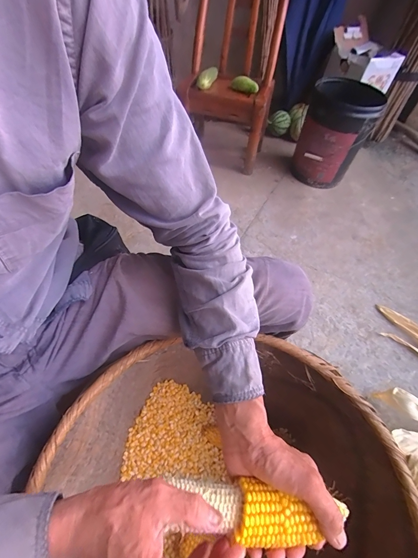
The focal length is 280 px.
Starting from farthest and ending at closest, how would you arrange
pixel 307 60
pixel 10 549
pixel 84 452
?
pixel 307 60 → pixel 84 452 → pixel 10 549

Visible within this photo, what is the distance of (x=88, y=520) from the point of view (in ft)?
0.77

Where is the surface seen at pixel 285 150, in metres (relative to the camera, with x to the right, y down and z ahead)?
(0.422, -0.710, 1.527)

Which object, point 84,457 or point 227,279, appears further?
point 84,457

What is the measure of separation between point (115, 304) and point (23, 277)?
0.400 ft

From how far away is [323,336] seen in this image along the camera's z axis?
0.89 meters

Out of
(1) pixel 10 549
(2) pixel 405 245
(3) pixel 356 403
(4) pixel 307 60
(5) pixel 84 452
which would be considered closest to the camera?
(1) pixel 10 549

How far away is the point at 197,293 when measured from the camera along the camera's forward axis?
336mm

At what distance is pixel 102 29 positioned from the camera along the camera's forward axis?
0.17 m

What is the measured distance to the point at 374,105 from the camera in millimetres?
1128

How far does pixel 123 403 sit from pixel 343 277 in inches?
33.94

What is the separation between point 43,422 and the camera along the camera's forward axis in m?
0.41

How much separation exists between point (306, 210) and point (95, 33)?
1208 mm

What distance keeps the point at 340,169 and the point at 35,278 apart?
1.39 metres

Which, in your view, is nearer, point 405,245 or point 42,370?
point 42,370

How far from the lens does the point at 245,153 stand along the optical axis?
1.41 meters

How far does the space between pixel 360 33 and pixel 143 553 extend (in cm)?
218.0

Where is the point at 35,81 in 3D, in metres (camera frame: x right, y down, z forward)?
(-0.112, -0.128, 0.180)

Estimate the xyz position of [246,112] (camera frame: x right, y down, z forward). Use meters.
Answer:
(0.159, -0.712, 1.188)

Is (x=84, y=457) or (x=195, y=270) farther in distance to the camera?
(x=84, y=457)

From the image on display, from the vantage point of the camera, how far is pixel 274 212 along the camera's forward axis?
123.6 centimetres

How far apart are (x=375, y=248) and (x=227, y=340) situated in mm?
1082

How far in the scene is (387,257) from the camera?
1110 mm
